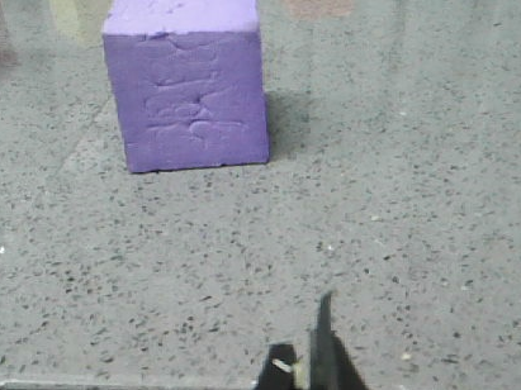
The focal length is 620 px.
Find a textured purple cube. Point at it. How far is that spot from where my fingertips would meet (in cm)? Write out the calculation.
Where the fingertips would meet: pixel (312, 389), depth ≈ 11.7 cm
Textured purple cube: pixel (180, 43), depth ≈ 23.2 cm
Forward = object depth - fingertip depth = 23.2 - 11.7 = 11.5 cm
Right of the fingertips ≈ -4.6 cm
Down from the fingertips ≈ -9.7 cm
Total distance = √(forward² + right² + down²) = √(11.5² + (-4.6)² + (-9.7)²) = 15.7 cm
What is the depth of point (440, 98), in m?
0.311
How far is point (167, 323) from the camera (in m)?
0.191
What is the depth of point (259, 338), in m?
0.185
